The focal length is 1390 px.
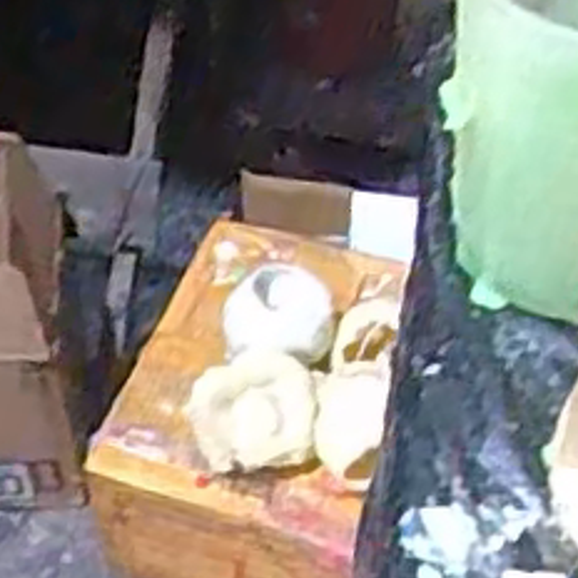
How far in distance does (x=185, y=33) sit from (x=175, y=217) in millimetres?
369

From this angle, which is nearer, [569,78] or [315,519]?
[569,78]

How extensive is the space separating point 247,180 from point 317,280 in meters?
0.270

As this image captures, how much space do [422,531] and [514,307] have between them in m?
0.071

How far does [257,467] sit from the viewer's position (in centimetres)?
98.2

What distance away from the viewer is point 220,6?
5.171ft

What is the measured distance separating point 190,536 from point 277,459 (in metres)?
0.095

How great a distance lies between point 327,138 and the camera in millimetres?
1519

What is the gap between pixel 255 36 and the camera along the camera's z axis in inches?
61.22

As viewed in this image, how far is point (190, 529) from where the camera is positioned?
100.6 cm

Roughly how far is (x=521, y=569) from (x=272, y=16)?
4.194ft

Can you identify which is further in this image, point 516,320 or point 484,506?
point 516,320

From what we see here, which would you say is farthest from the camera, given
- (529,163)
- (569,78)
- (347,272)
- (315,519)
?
(347,272)

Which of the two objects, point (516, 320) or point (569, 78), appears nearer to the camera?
point (569, 78)

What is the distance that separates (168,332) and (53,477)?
0.170 meters

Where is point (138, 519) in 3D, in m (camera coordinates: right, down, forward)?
(-0.112, 0.172, 1.029)

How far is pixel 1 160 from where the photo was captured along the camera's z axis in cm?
110.1

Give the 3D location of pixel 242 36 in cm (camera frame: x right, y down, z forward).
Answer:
(-5.1, -28.0, 157.4)

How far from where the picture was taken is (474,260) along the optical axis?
0.361m

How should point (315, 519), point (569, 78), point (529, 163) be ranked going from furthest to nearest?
point (315, 519)
point (529, 163)
point (569, 78)

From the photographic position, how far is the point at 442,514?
319 millimetres

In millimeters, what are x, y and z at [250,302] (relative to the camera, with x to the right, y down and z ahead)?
(-29, 11, 1063)

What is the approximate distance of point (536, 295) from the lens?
13.96 inches
